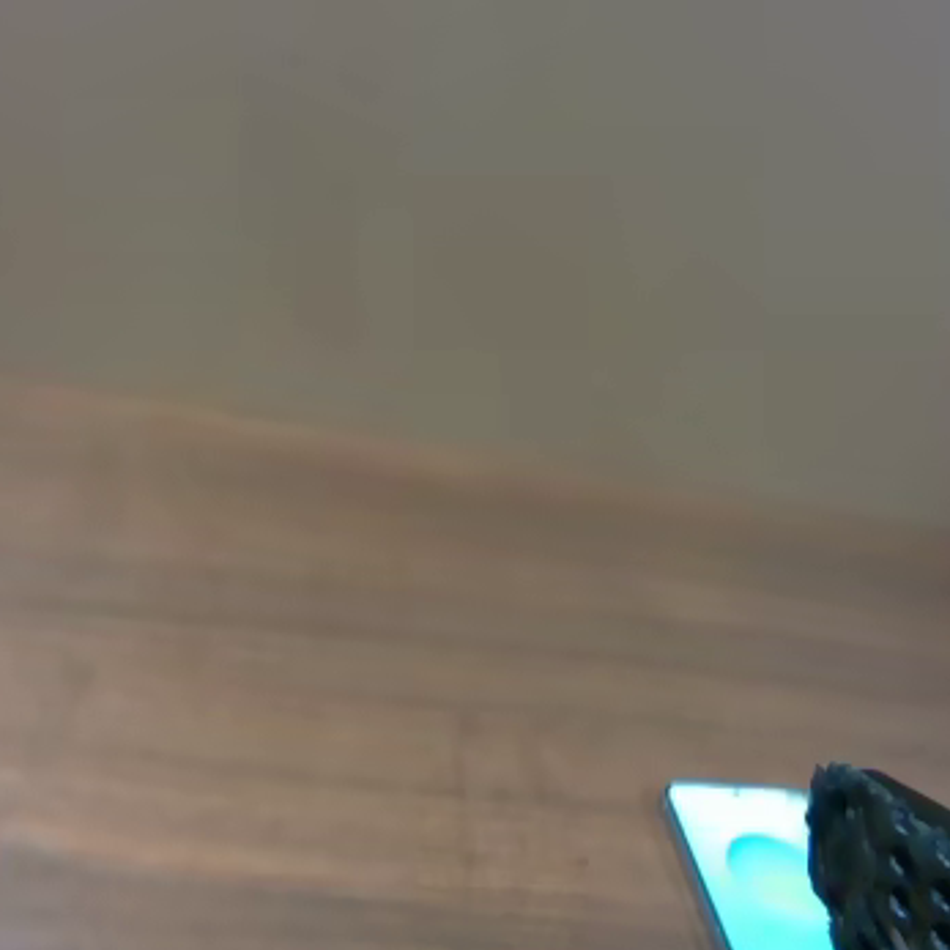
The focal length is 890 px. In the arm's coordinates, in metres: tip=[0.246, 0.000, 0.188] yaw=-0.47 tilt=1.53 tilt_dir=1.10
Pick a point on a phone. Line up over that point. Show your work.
Phone: at (740, 863)
Spot straight below the gripper: below the picture
Error right in the picture: about 0.174 m
Error up in the picture: about 0.178 m
Picture right, in the arm's axes = (cos(yaw), sin(yaw)) = (cos(-0.47), sin(-0.47)) = (0.892, -0.453)
Picture up, in the arm's axes = (-sin(yaw), cos(yaw)) = (0.453, 0.892)
Move = error right * picture right + error up * picture up = 0.174 * (0.892, -0.453) + 0.178 * (0.453, 0.892) = (0.236, 0.080) m
New position = tip + move = (0.246, 0.000) + (0.236, 0.080) = (0.482, 0.080) m
Distance to move = sqrt(0.236^2 + 0.080^2) = 0.249 m
Lined up already (within 0.02 m)? 0.249 >= 0.02, so no
